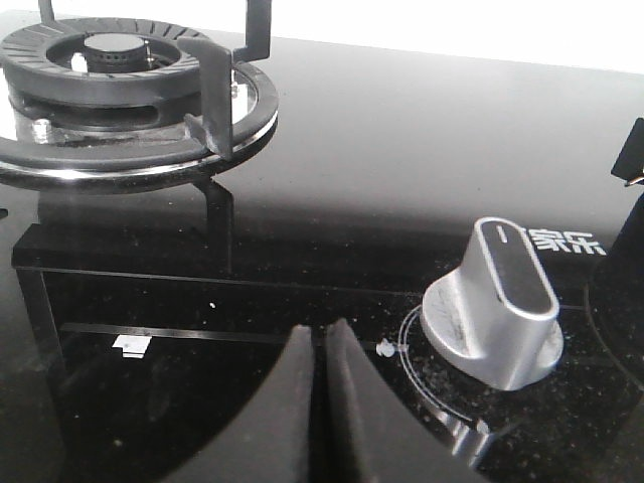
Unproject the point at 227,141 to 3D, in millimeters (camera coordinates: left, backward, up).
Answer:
(46, -243, 39)

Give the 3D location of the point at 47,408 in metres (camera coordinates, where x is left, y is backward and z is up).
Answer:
(0.078, -0.142, -0.053)

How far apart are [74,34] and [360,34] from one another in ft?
1.094

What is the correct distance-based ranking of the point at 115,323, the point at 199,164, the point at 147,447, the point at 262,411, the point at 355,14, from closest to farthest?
the point at 262,411 → the point at 147,447 → the point at 115,323 → the point at 199,164 → the point at 355,14

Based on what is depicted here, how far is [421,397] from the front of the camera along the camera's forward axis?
0.156 m

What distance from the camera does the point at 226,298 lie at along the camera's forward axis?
0.186 m

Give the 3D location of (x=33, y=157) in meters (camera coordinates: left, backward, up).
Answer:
(0.135, -0.234, 0.030)

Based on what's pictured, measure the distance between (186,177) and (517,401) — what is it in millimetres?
178

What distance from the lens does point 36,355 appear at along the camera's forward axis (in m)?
0.158

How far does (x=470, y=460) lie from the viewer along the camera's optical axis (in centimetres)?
14.1

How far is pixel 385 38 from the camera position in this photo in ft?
1.860

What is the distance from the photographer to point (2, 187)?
230mm

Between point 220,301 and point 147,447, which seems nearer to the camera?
point 147,447

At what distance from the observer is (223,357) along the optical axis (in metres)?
0.163

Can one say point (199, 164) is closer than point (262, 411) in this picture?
No

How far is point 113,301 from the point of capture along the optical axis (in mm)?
180

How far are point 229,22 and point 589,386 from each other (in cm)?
48.9

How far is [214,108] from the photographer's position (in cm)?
23.5

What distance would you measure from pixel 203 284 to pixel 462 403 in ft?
0.334

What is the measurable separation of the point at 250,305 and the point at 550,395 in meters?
0.107

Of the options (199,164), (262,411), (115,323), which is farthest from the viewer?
(199,164)

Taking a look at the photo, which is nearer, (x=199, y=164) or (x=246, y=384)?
(x=246, y=384)

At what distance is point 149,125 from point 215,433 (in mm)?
181
